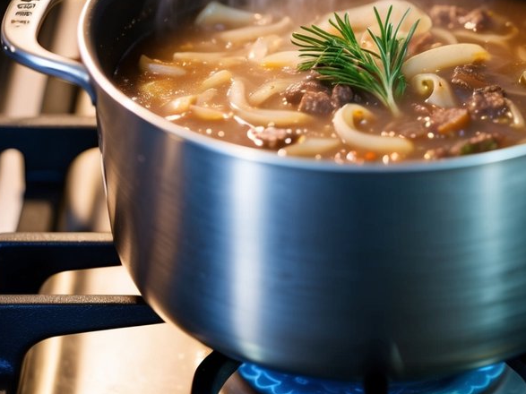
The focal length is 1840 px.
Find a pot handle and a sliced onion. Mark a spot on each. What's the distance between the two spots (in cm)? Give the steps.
Pot handle: at (30, 25), depth ~ 70.7 cm
Sliced onion: at (444, 58), depth ~ 80.3 cm
Offset across the image ~ 16.4 cm
Depth offset = 80.3 - 70.7 = 9.6 cm
Straight-line distance = sqrt(offset across the image**2 + depth offset**2) = sqrt(16.4**2 + 9.6**2) = 19.0 cm
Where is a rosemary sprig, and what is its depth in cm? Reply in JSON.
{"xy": [358, 58], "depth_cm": 78.1}
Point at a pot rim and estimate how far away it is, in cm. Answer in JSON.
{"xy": [370, 167], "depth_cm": 60.0}
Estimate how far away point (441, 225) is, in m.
0.61
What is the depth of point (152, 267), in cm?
66.2
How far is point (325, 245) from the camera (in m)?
0.62
